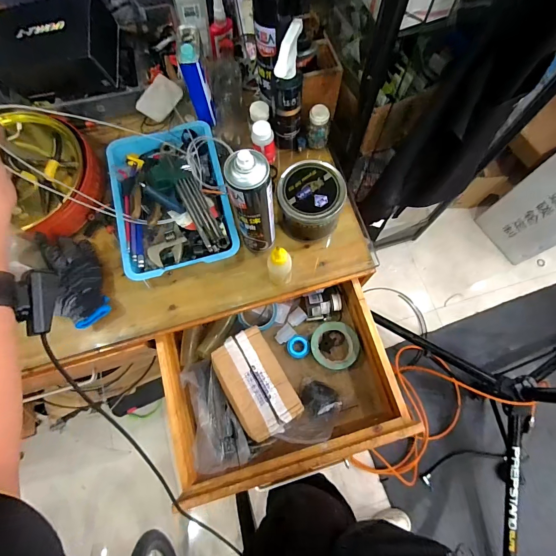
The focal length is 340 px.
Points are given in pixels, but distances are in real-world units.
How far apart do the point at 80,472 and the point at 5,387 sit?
4.125ft

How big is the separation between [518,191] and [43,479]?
216.3 cm

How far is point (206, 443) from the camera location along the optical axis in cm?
68.8

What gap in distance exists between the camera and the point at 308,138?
2.381 feet

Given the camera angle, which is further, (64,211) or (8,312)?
(64,211)

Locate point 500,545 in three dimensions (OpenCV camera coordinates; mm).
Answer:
(781, 936, 1178)

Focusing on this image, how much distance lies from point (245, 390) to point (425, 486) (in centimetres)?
98.0

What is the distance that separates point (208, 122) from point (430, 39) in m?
0.492

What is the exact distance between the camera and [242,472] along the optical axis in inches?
23.96

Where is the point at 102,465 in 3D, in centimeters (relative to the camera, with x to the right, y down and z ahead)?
(-70.2, 74.8, 134.5)

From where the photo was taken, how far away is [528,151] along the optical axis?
4.475 ft

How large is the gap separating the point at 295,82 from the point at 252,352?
532 mm

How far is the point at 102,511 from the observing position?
1.328m

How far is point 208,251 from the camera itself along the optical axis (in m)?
0.653

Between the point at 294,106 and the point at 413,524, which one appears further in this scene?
the point at 413,524

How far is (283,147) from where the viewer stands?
754mm

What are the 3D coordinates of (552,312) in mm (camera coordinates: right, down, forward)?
(1119, 139, 1369)

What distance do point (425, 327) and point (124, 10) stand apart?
4.730 feet

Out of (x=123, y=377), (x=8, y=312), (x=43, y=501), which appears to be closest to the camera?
(x=8, y=312)

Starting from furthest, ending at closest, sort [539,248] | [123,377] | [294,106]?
[539,248] > [123,377] > [294,106]

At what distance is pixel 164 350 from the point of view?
0.688m

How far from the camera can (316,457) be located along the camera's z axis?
0.609 m

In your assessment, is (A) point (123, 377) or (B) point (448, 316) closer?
(A) point (123, 377)
